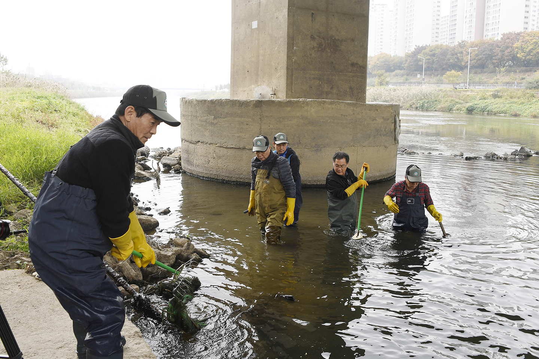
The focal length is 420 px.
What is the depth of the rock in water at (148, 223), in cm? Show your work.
Edges: (135, 215), (158, 225)
Real size ≈ 43.0 cm
Apparent size = √((158 - 135)² + (225 - 215)²) = 25 px
Distance from the camera = focal length · real size / apparent size = 420 · 43.0 / 25 = 722.4 cm
